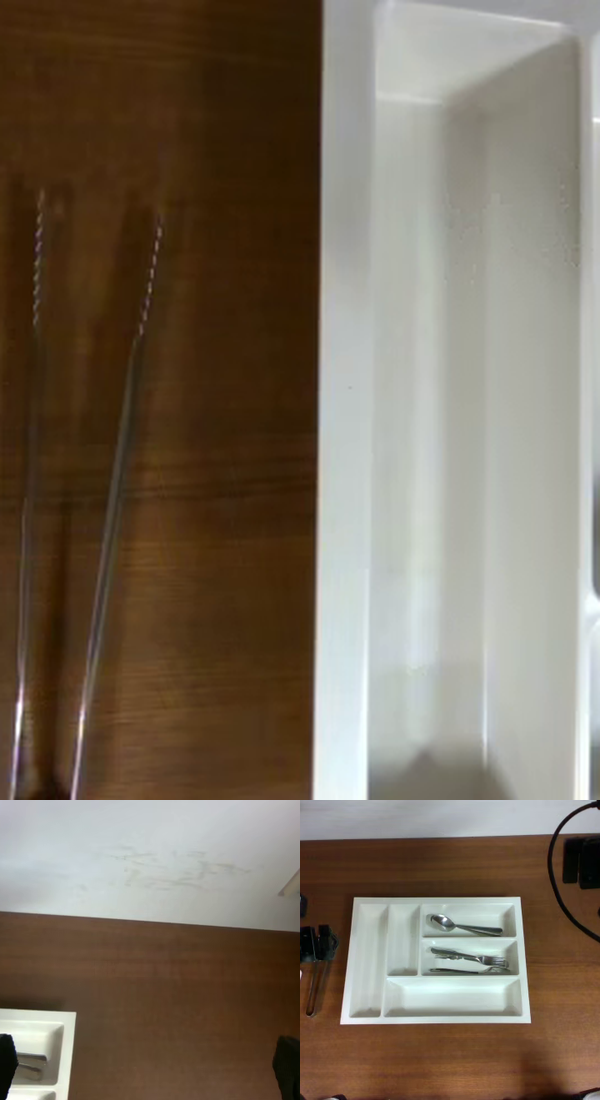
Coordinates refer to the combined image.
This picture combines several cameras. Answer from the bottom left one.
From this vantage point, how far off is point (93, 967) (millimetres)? Depth: 564 mm.
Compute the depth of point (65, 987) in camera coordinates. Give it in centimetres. Roughly 53.1 cm from the viewpoint.
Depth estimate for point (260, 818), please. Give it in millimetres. Around 426 mm.
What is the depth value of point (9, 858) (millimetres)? The camera is 466 mm from point (9, 858).
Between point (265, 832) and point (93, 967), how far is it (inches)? 15.9 in or so.
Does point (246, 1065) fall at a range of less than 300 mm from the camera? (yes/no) no
